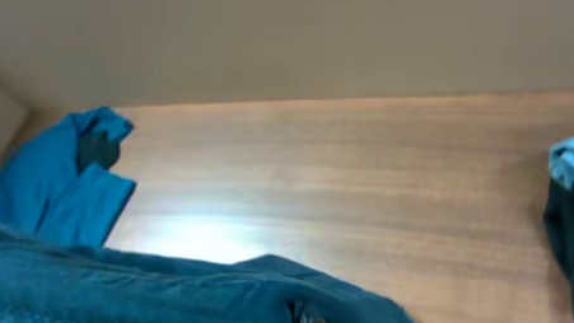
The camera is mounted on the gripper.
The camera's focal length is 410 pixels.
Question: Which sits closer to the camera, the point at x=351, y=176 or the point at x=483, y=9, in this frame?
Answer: The point at x=483, y=9.

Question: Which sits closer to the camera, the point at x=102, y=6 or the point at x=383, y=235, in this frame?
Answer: The point at x=383, y=235.

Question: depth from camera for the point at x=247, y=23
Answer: 60 cm.

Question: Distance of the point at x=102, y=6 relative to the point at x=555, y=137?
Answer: 68 cm.

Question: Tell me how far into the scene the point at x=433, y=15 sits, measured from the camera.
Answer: 52 cm.

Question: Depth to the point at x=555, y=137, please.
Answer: 53 cm.

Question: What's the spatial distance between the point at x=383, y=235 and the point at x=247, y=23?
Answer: 36 cm.

